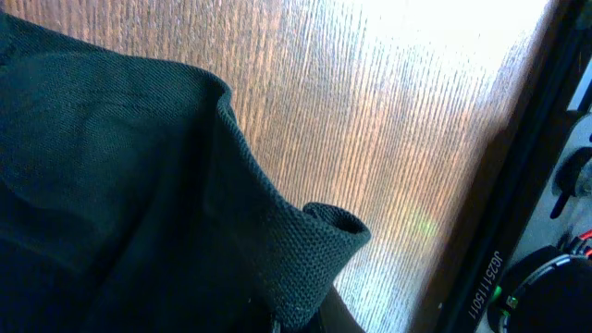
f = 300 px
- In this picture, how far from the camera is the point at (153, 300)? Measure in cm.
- 15.3 cm
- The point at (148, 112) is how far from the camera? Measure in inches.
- 4.9 in
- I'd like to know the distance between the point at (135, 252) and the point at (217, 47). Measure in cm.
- 10.3 cm
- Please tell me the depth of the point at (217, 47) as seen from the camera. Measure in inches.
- 4.7 in
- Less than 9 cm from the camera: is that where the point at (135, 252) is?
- No
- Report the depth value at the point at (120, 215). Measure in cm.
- 13.8 cm
